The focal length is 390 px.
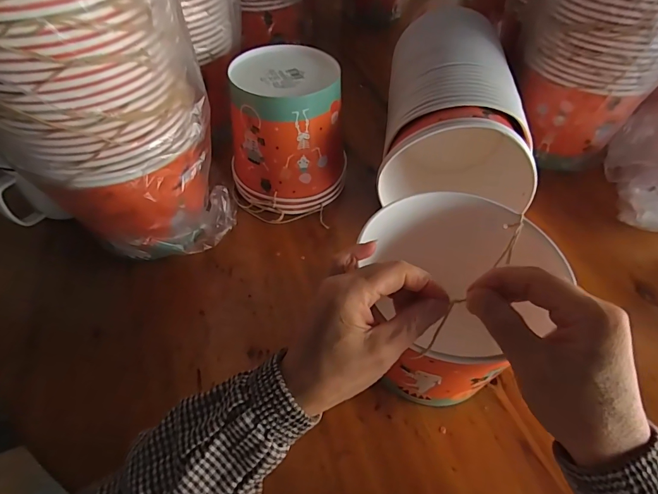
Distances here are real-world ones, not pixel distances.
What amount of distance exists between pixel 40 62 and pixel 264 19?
0.461m

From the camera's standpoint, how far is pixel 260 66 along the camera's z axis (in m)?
0.474

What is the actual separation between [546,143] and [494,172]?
0.116 m

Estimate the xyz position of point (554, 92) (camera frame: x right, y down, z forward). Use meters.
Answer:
(0.291, -0.199, 0.505)

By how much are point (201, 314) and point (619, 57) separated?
54.4 centimetres

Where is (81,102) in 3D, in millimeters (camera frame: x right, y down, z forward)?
(-189, -110, 295)

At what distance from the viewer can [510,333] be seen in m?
0.230

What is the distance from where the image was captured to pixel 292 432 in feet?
0.780

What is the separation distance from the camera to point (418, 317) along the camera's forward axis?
251 mm

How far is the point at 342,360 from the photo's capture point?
9.13 inches

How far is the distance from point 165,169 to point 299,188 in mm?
169

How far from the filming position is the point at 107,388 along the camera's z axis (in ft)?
1.229

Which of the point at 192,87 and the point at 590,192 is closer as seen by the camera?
the point at 192,87

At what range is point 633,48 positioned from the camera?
0.422m

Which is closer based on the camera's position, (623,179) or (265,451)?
(265,451)

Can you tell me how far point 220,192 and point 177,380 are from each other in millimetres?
228

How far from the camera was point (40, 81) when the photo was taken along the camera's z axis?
277 millimetres

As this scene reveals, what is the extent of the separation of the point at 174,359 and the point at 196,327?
3.9 cm

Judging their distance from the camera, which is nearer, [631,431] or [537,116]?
[631,431]

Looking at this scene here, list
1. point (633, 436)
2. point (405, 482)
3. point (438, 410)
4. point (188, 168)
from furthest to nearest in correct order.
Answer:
point (188, 168) > point (438, 410) > point (405, 482) > point (633, 436)

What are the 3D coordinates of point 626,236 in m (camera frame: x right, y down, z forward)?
(0.386, -0.014, 0.509)

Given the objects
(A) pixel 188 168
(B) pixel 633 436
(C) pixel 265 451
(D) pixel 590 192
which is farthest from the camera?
(D) pixel 590 192

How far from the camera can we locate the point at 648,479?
0.189m
